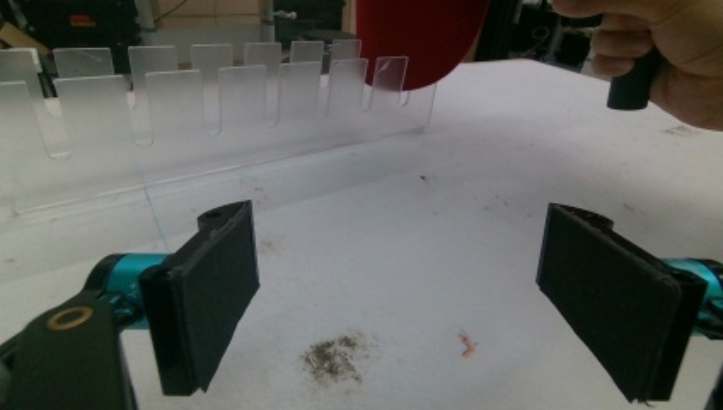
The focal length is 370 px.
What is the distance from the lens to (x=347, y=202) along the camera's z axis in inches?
9.25

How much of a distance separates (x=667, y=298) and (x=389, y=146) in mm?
257

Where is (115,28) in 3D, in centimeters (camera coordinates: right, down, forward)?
(-135.8, -97.3, 202.1)

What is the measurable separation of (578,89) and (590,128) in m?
0.167

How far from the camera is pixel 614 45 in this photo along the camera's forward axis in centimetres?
23.5

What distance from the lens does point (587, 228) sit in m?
0.083

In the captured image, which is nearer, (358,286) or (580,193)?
(358,286)

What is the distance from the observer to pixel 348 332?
0.509ft

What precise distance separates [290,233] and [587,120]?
14.81 inches

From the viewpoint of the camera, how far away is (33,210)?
0.199m

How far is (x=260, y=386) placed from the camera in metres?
0.132

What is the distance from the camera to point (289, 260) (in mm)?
187

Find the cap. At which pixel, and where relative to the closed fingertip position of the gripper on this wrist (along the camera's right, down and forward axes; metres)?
[418,38], offset (0.035, -0.137, 0.174)

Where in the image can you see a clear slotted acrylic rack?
(212, 94)

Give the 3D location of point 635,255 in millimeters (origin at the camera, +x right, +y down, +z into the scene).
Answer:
(52, 10, 70)

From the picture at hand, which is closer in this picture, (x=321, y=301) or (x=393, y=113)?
(x=321, y=301)

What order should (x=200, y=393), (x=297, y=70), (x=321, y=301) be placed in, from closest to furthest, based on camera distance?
(x=200, y=393) → (x=321, y=301) → (x=297, y=70)

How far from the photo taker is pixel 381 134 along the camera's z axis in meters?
0.317

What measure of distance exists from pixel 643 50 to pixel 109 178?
1.089ft
